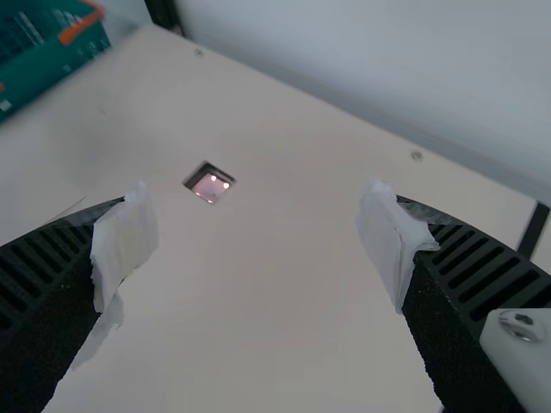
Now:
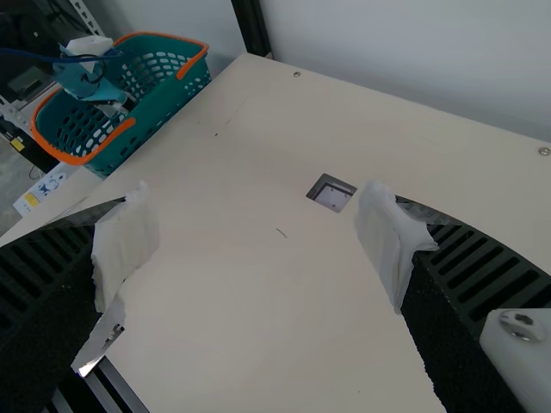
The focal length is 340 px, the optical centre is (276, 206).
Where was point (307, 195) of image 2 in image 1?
[185, 183]
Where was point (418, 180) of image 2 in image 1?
[299, 175]
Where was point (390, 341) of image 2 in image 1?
[241, 339]
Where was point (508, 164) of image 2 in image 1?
[384, 165]
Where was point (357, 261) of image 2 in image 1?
[223, 256]
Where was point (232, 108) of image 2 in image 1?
[124, 83]
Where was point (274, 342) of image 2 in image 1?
[123, 338]
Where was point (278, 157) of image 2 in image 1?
[163, 140]
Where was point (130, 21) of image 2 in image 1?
out of view
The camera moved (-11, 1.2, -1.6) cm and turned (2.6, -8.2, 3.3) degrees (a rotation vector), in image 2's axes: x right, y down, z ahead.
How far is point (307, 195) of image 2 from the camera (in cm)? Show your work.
In image 1: (185, 183)
Lens distortion: small
With the camera's turn undone = (185, 183) rotated by (-2.6, 8.2, -3.3) degrees = (235, 203)
Disparity in x = 235 - 307 = -72 px
Pixels from centre = 235 - 276 = -41 px
Depth = (focal length × move right - pixels from centre × move ahead) / disparity = (340 × (-11) - (-41) × (-1.6)) / (-72) = (-3740 - 65.6) / (-72) = -3805.6 / (-72) = 52.9 cm
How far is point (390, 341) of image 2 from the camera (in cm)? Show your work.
In image 1: (241, 339)
Lens distortion: small
With the camera's turn undone = (241, 339) rotated by (-2.6, 8.2, -3.3) degrees = (298, 357)
Disparity in x = 298 - 390 = -92 px
Pixels from centre = 298 - 276 = 22 px
Depth = (focal length × move right - pixels from centre × move ahead) / disparity = (340 × (-11) - 22 × (-1.6)) / (-92) = (-3740 - (-35.2)) / (-92) = -3704.8 / (-92) = 40.3 cm
